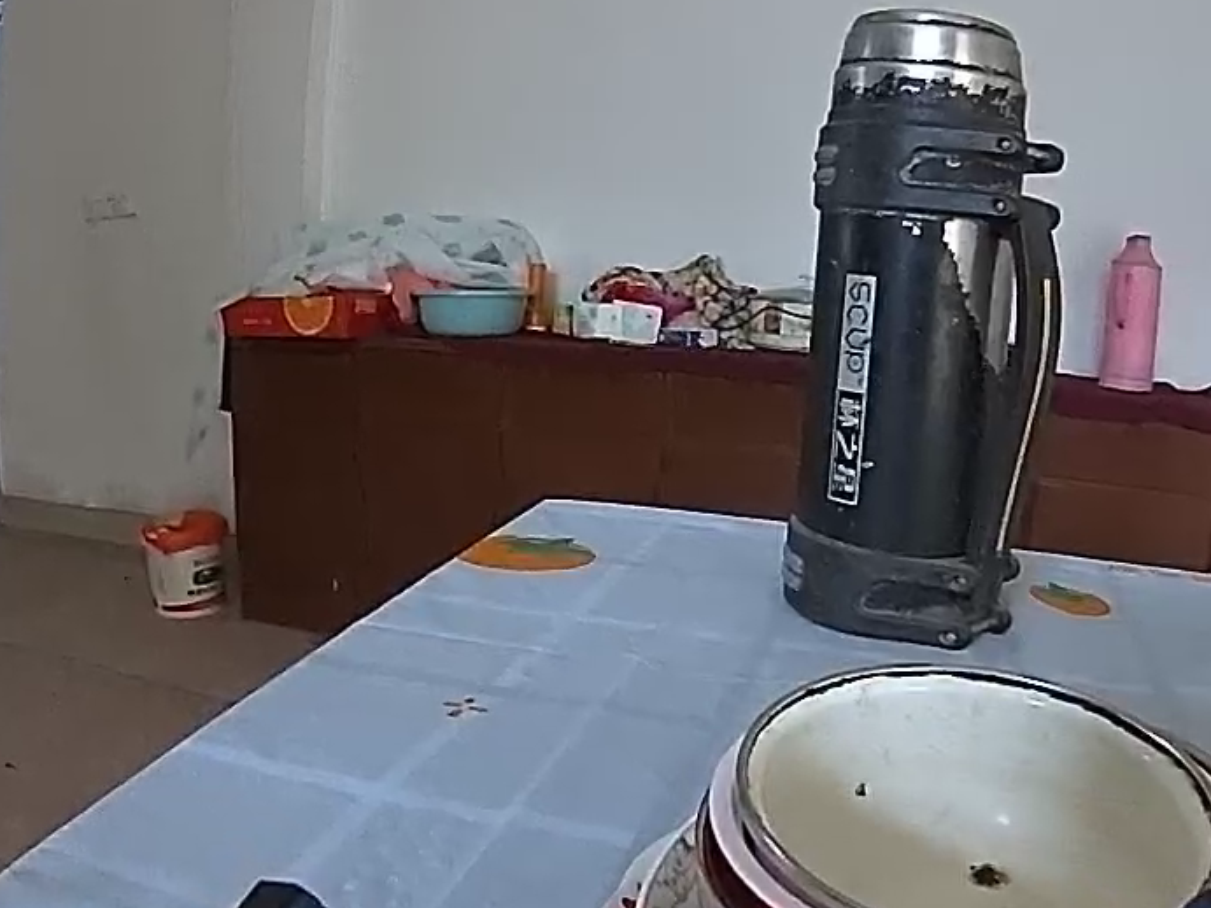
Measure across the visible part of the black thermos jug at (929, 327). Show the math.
True span ≈ 12.9 cm
Edges: (809, 318), (1059, 338)
Apparent span = √((1059 - 809)² + (338 - 318)²) = 251 px
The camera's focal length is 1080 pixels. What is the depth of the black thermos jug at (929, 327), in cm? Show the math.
Depth = focal length · true span / apparent span = 1080 · 12.9 / 251 = 55.5 cm
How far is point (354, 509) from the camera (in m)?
2.58
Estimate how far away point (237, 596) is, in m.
2.83
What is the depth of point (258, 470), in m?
2.60
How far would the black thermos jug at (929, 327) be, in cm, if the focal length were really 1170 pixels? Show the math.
Depth = focal length · true span / apparent span = 1170 · 12.9 / 251 = 60.1 cm
